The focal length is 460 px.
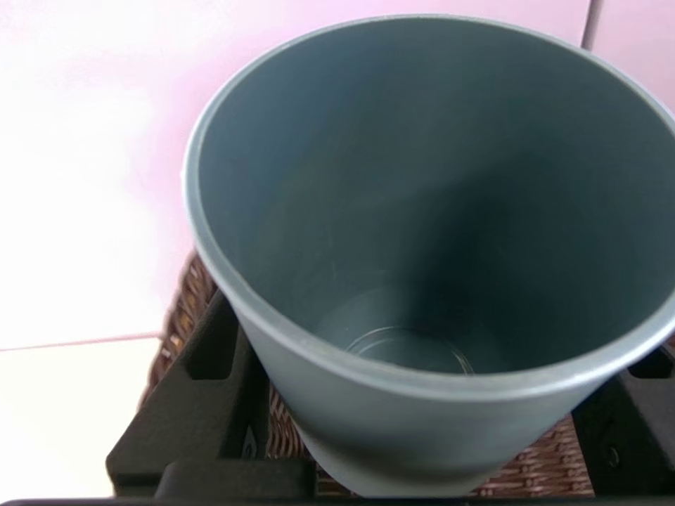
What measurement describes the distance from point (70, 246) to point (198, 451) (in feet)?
0.775

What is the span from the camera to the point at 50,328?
0.325 metres

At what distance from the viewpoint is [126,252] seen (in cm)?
26.8

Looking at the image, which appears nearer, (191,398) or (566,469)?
(191,398)

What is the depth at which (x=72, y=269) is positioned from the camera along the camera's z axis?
0.280 meters

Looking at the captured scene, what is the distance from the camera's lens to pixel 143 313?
31.0cm

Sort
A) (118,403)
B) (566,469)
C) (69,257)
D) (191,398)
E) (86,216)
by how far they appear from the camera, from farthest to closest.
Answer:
1. (118,403)
2. (69,257)
3. (86,216)
4. (566,469)
5. (191,398)

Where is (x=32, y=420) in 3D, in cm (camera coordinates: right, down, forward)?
(-19.3, 10.7, 30.0)

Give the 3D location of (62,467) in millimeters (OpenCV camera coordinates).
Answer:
(-160, 126, 274)

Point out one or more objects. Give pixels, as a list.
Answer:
- cup (450,232)

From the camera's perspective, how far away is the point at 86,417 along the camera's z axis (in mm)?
294

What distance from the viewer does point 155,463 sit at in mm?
69

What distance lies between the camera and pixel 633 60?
177 millimetres

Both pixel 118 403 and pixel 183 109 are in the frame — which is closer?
pixel 183 109

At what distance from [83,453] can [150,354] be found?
0.223ft

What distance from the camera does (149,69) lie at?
188mm

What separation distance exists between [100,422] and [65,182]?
0.152 meters

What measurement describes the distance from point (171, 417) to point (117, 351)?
0.282m
